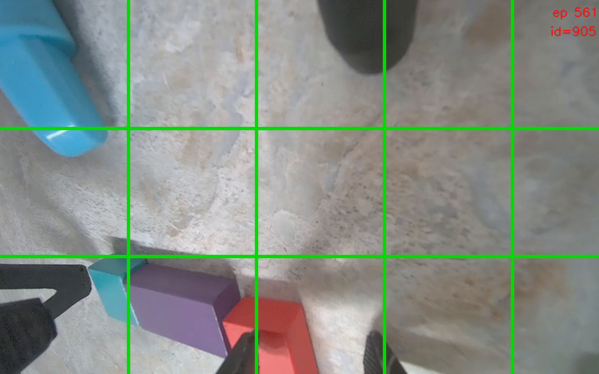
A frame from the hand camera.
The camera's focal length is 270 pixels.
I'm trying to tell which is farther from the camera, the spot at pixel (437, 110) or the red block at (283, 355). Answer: The red block at (283, 355).
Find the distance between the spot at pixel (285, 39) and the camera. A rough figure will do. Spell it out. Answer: Seventy-seven millimetres.
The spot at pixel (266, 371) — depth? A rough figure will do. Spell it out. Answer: One hundred three millimetres.
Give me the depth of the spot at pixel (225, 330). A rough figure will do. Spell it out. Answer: One hundred seven millimetres.
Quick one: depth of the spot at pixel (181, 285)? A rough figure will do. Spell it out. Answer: One hundred twenty-four millimetres.
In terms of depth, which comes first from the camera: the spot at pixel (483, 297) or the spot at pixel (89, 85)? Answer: The spot at pixel (483, 297).
